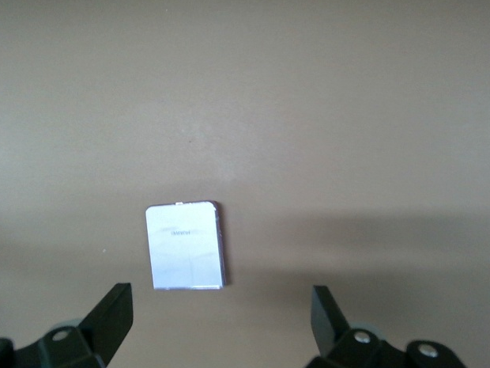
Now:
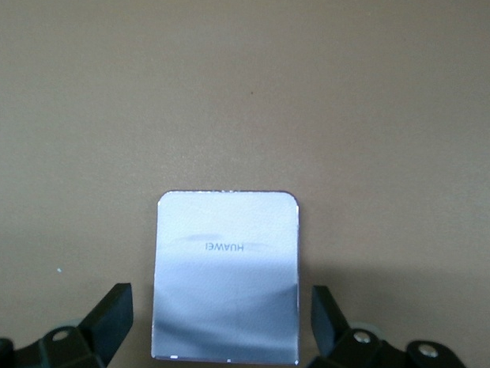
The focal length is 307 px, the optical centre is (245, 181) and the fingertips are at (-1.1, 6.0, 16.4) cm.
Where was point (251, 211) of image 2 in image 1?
[191, 213]
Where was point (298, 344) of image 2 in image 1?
[222, 277]
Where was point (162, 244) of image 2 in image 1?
[150, 234]
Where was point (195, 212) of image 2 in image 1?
[164, 216]
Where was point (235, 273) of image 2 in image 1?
[187, 245]
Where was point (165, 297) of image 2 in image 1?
[156, 260]
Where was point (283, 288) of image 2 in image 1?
[211, 250]
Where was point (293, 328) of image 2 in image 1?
[218, 270]
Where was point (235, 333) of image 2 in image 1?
[191, 275]
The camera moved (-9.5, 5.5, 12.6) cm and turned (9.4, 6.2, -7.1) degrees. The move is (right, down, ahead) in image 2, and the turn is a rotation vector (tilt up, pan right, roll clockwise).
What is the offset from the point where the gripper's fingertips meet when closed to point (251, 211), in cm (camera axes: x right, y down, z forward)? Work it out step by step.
In image 1: (191, 213)
Lens distortion: small
Corrected for the turn = (191, 213) rotated by (-9.4, -6.2, 7.1) degrees = (147, 257)
Shift in x = 147 − 251 = -104 px
Pixels from centre = 147 − 245 = -98 px
Depth = (focal length × move right − pixels from centre × move ahead) / shift = (307 × (-9.5) − (-98) × 12.6) / (-104) = (-2916.5 − (-1234.8)) / (-104) = -1681.7 / (-104) = 16.2 cm
Right of the camera = (x − centre x) × depth / focal length = (251 − 245) × 16.2 / 307 = 0.3 cm
Down from the camera = (y − centre y) × depth / focal length = (211 − 181) × 16.2 / 307 = 1.6 cm
Offset = (right, down, depth) − fingertips = (0.3, 1.6, 16.2) − (-1.1, 6.0, 16.4) = (1.4, -4.4, -0.2) cm
Between the fingers? no
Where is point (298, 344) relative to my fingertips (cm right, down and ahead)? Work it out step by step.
In image 1: (222, 277)
Lens distortion: small
Corrected for the turn = (222, 277) rotated by (-9.4, -6.2, 7.1) degrees = (169, 332)
Shift in x = 169 − 298 = -129 px
Pixels from centre = 169 − 245 = -76 px
Depth = (focal length × move right − pixels from centre × move ahead) / shift = (307 × (-9.5) − (-76) × 12.6) / (-129) = (-2916.5 − (-957.6)) / (-129) = -1958.9 / (-129) = 15.2 cm
Right of the camera = (x − centre x) × depth / focal length = (298 − 245) × 15.2 / 307 = 2.6 cm
Down from the camera = (y − centre y) × depth / focal length = (344 − 181) × 15.2 / 307 = 8.1 cm
Offset = (right, down, depth) − fingertips = (2.6, 8.1, 15.2) − (-1.1, 6.0, 16.4) = (3.7, 2.1, -1.2) cm
Between the fingers? no
